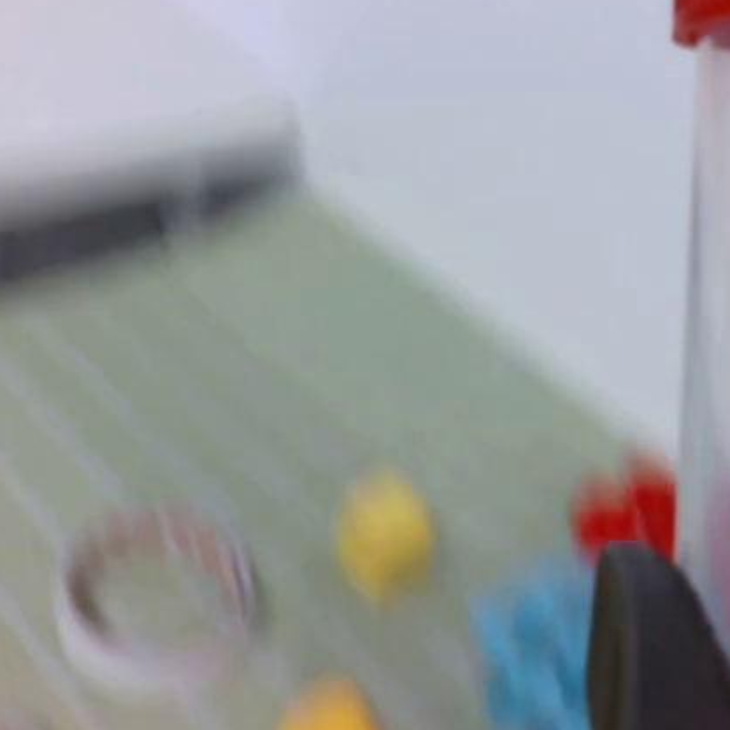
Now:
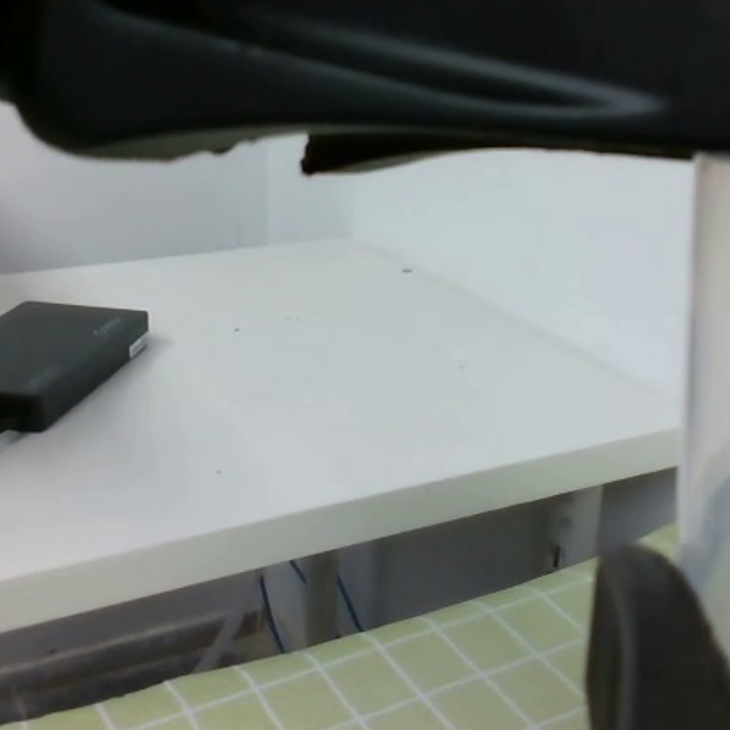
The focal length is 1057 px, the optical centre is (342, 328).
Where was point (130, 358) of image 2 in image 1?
out of view
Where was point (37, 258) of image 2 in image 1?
out of view
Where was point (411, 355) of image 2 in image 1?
[37, 57]
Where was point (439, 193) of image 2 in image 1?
out of view
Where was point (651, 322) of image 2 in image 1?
[274, 44]
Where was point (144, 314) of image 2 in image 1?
out of view
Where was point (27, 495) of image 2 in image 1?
out of view
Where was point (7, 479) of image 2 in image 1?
out of view
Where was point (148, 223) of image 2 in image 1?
out of view
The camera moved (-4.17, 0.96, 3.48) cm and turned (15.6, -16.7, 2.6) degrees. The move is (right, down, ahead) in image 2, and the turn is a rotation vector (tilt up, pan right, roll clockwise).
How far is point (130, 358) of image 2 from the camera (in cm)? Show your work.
In image 1: out of view, so can't triangulate
Depth by eye ≈ 81.3 cm
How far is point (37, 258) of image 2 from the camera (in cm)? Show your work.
In image 1: out of view, so can't triangulate
Depth by eye ≈ 112.8 cm
